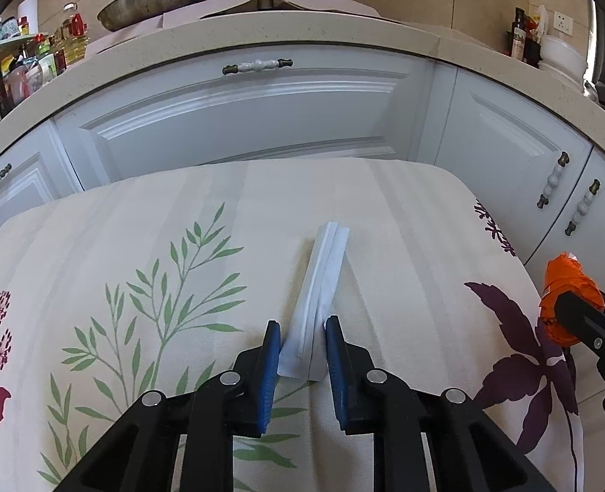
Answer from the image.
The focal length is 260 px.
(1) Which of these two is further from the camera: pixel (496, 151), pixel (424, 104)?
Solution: pixel (424, 104)
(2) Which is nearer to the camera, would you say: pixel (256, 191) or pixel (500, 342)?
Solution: pixel (500, 342)
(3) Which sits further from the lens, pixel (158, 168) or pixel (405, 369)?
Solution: pixel (158, 168)
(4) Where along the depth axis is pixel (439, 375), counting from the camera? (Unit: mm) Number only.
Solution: 108
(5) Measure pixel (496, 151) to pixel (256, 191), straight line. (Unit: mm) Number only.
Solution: 494
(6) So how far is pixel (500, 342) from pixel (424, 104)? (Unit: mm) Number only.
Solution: 610
